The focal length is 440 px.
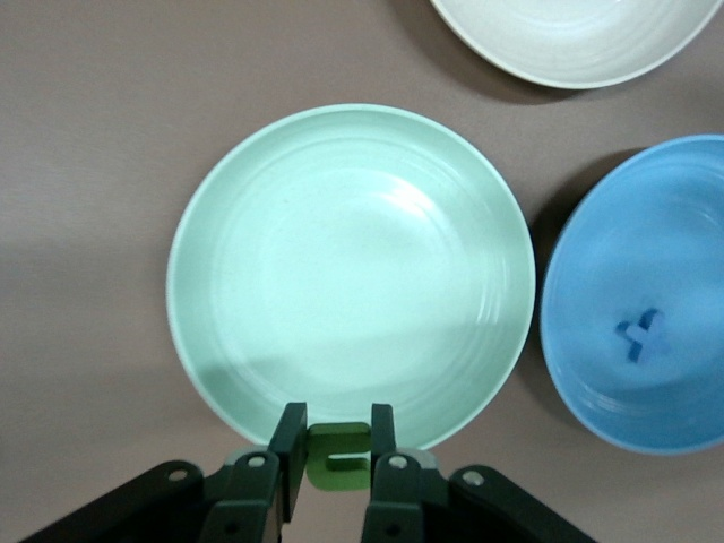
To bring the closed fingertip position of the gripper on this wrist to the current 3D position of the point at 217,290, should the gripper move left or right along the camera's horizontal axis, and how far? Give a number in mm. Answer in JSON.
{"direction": "left", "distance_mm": 72}

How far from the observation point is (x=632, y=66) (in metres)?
0.245

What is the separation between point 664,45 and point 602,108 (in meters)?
0.041

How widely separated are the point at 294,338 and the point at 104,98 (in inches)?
6.50

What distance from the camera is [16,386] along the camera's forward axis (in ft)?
0.809

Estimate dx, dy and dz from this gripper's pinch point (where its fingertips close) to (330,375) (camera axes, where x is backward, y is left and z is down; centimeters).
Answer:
(-10.1, 1.1, -0.3)

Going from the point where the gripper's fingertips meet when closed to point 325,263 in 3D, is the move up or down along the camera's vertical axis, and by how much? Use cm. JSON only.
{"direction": "up", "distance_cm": 7.0}

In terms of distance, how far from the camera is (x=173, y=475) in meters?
0.108

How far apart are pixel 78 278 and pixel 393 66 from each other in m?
0.213

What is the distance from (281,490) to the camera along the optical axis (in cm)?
12.0

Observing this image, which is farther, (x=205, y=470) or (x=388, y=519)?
(x=205, y=470)

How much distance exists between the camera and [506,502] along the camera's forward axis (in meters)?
0.100

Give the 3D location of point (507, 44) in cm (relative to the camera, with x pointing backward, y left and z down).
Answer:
(-24.4, -8.0, -13.0)

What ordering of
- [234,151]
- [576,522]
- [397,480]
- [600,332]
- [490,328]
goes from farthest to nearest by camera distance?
[576,522]
[600,332]
[490,328]
[234,151]
[397,480]

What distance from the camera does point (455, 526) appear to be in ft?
0.348

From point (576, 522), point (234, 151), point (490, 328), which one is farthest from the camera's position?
point (576, 522)

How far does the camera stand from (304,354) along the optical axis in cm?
26.2

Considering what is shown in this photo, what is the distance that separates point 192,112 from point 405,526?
229 mm

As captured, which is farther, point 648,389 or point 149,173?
point 648,389

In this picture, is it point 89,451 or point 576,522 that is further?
point 576,522

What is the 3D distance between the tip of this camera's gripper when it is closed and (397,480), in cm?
5.8

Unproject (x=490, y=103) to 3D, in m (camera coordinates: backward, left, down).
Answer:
(-0.259, -0.074, -0.102)

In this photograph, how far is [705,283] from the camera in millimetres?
292

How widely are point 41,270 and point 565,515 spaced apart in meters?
0.373

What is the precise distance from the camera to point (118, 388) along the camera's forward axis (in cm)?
25.5

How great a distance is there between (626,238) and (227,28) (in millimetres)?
268

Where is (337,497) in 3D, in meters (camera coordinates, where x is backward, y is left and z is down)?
(-0.284, 0.018, 0.144)
